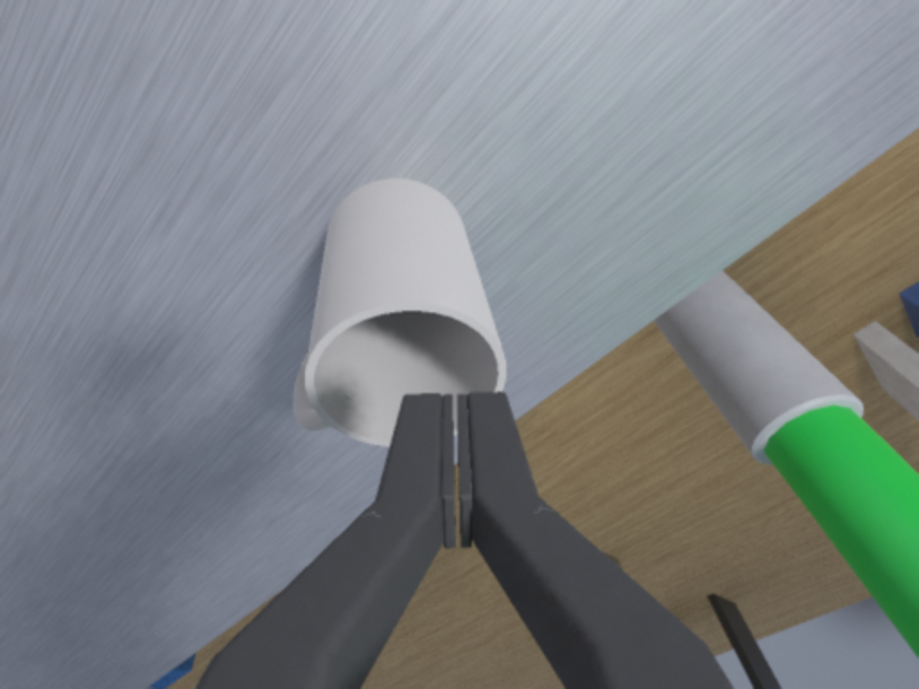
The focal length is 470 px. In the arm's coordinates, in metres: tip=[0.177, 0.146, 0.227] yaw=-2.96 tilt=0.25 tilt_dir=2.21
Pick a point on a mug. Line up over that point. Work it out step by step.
Mug: at (401, 350)
Going straight down, the gripper lands at: (411, 160)
Offset right in the picture ≈ -0.014 m
Offset up in the picture ≈ -0.078 m
Picture right, in the arm's axes = (cos(yaw), sin(yaw)) = (cos(-2.96), sin(-2.96)) = (-0.984, -0.181)
Picture up, in the arm's axes = (-sin(yaw), cos(yaw)) = (0.181, -0.984)
Move = offset right * picture right + offset up * picture up = -0.014 * (-0.984, -0.181) + (-0.078) * (0.181, -0.984) = (0.000, 0.079) m
Target = tip + move = (0.177, 0.146) + (0.000, 0.079) = (0.177, 0.225) m
Distance to move = sqrt(0.000^2 + 0.079^2) = 0.079 m
Lined up to begin with (within 0.02 m)? 0.079 >= 0.02, so no
